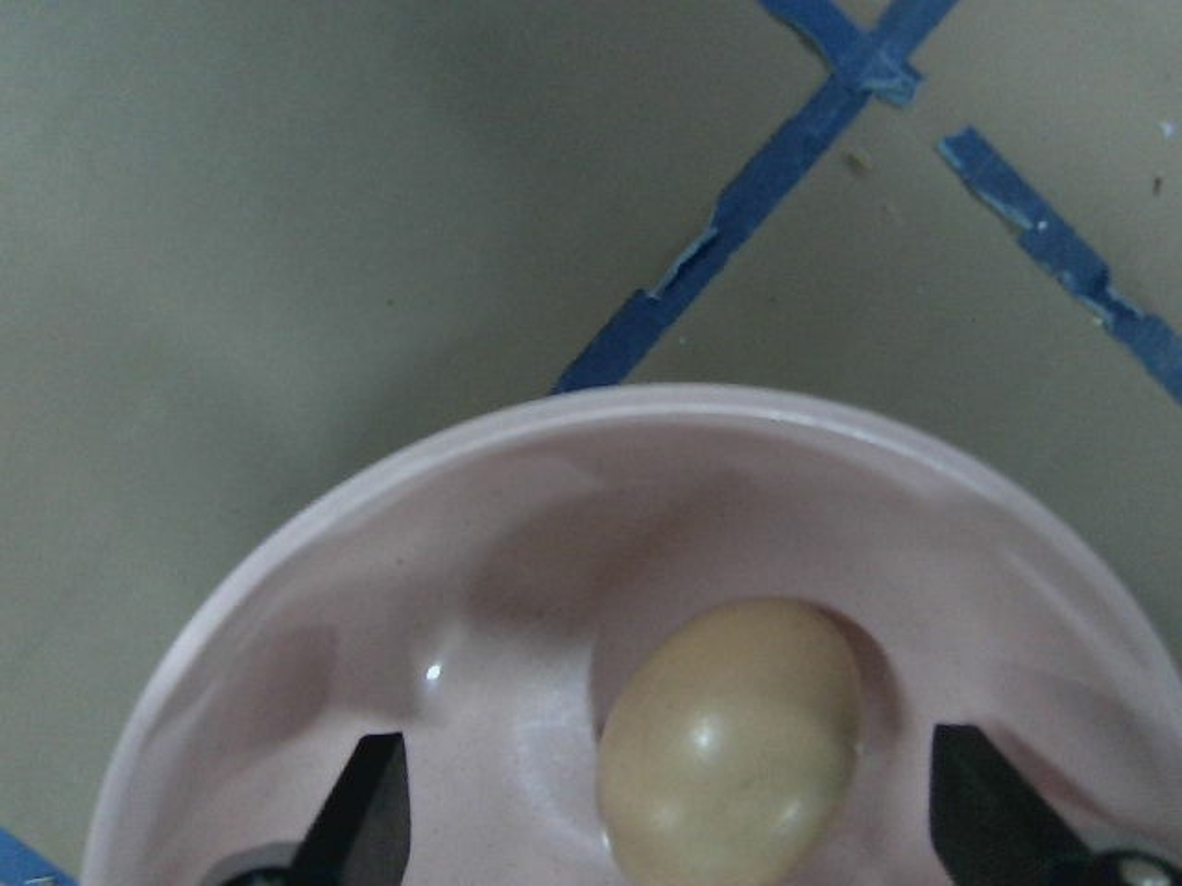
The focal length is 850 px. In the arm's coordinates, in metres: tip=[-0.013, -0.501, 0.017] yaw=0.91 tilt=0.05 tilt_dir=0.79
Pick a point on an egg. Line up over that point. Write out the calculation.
Egg: at (730, 742)
Spot straight below the gripper: (662, 752)
Error right in the picture ≈ 0.011 m
Error up in the picture ≈ 0.006 m
Picture right, in the arm's axes = (cos(yaw), sin(yaw)) = (cos(0.91), sin(0.91)) = (0.614, 0.790)
Picture up, in the arm's axes = (-sin(yaw), cos(yaw)) = (-0.790, 0.614)
Move = error right × picture right + error up × picture up = 0.011 × (0.614, 0.790) + 0.006 × (-0.790, 0.614) = (0.002, 0.012) m
Goal = tip + move = (-0.013, -0.501) + (0.002, 0.012) = (-0.011, -0.489) m
Length of the move = √(0.002² + 0.012²) = 0.012 m
Lined up before moving (within 0.02 m)? 0.012 < 0.02, so yes
